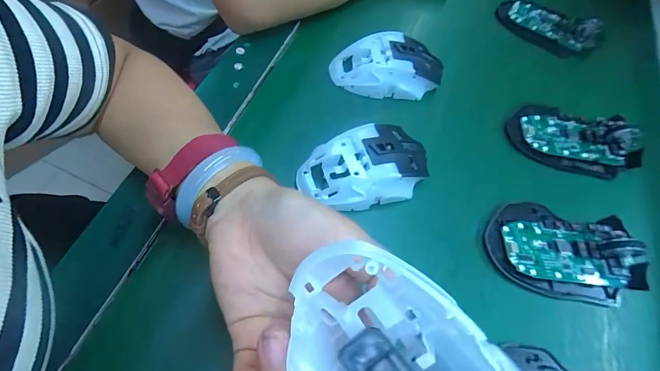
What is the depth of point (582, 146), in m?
0.32
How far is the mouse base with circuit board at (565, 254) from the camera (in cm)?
27.2
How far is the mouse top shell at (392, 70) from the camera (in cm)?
35.7
